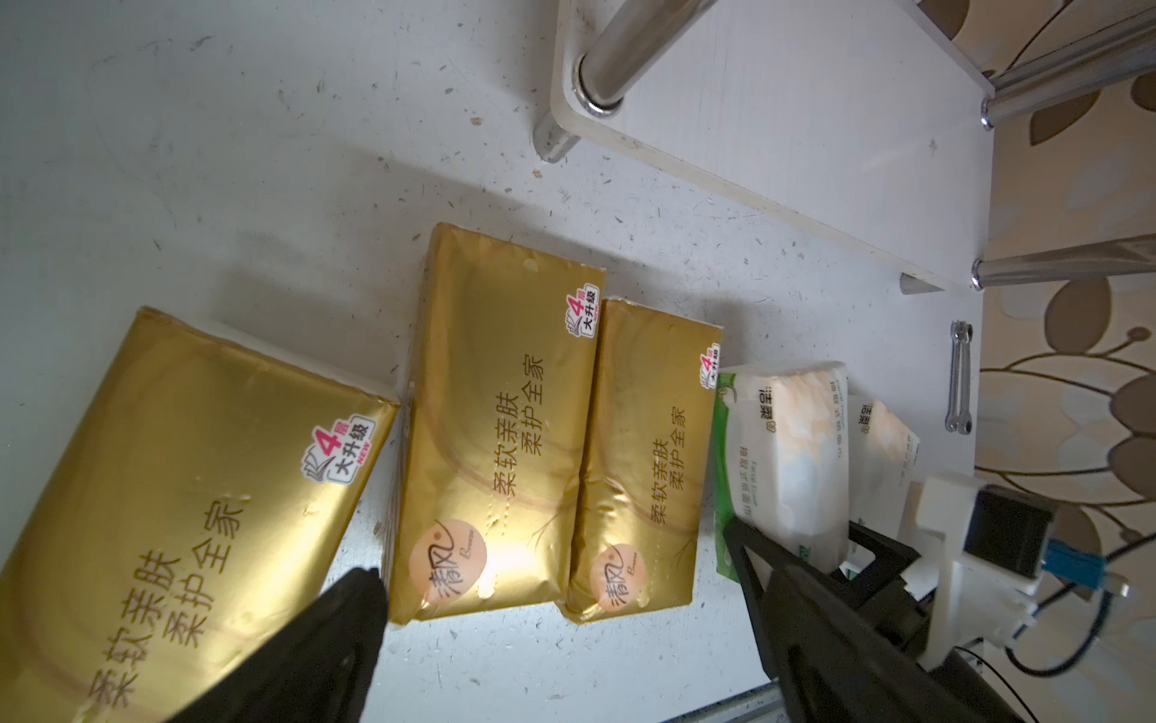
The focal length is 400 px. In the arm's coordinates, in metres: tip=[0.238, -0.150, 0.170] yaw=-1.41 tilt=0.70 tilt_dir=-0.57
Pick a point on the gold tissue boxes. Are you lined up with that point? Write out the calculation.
Gold tissue boxes: at (500, 425)
Going straight down, the gripper lands at: (478, 496)
Offset right in the image ~ 0.009 m
Offset up in the image ~ 0.027 m
Image right, in the arm's axes = (cos(yaw), sin(yaw)) = (cos(-1.41), sin(-1.41)) = (0.160, -0.987)
Image up, in the arm's axes = (-sin(yaw), cos(yaw)) = (0.987, 0.160)
Move = offset right * image right + offset up * image up = 0.009 * (0.160, -0.987) + 0.027 * (0.987, 0.160) = (0.028, -0.005) m
Goal = tip + move = (0.238, -0.150) + (0.028, -0.005) = (0.266, -0.155) m
Distance to move = sqrt(0.028**2 + (-0.005)**2) = 0.028 m
Lined up (within 0.02 m)? 0.028 >= 0.02, so no
